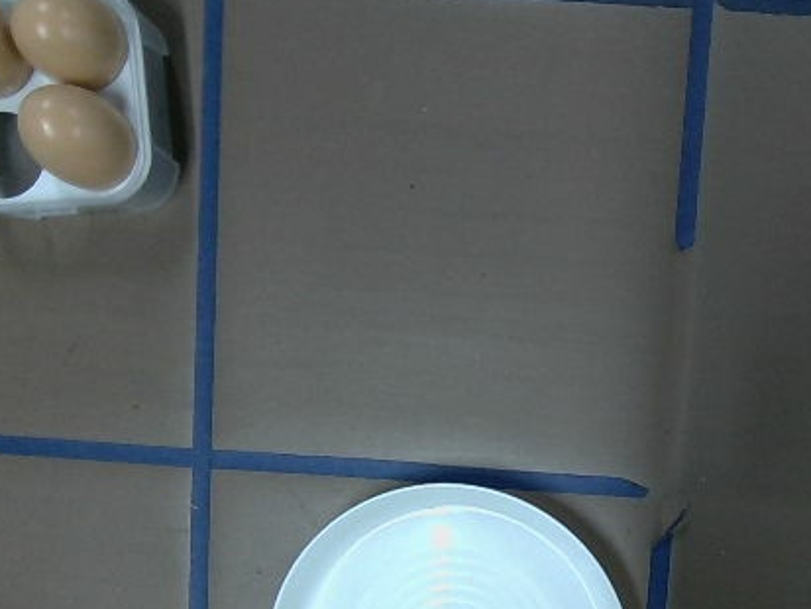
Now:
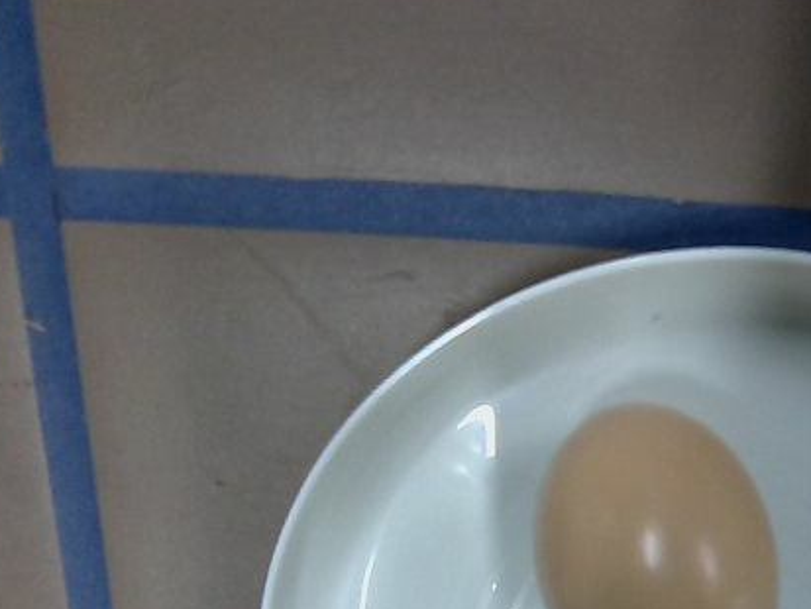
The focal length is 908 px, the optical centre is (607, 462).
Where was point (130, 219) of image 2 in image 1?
[237, 468]
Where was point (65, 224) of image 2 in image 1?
[212, 470]
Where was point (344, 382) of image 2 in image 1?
[312, 531]
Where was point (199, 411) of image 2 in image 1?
[254, 542]
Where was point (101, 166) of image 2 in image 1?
[229, 449]
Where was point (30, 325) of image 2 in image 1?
[192, 506]
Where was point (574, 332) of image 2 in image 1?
[398, 513]
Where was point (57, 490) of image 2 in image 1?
[192, 573]
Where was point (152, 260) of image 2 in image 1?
[243, 483]
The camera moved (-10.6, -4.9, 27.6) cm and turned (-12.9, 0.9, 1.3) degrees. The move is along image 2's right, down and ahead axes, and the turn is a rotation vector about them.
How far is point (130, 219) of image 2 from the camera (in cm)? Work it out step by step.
In image 1: (237, 468)
Lens distortion: small
With the camera's turn undone = (237, 468) rotated by (12.9, -0.9, -1.3) degrees = (209, 269)
Shift in x = 209 − 130 = 79 px
Pixels from centre = 209 − 607 = -398 px
Depth = (focal length × move right − pixels from centre × move ahead) / shift = (908 × (-10.6) − (-398) × 27.6) / 79 = (-9624.8 − (-10984.8)) / 79 = 1360 / 79 = 17.2 cm
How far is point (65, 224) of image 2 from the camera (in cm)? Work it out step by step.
In image 1: (212, 470)
Lens distortion: small
With the camera's turn undone = (212, 470) rotated by (12.9, -0.9, -1.3) degrees = (184, 271)
Shift in x = 184 − 65 = 119 px
Pixels from centre = 184 − 607 = -423 px
Depth = (focal length × move right − pixels from centre × move ahead) / shift = (908 × (-10.6) − (-423) × 27.6) / 119 = (-9624.8 − (-11674.8)) / 119 = 2050 / 119 = 17.2 cm
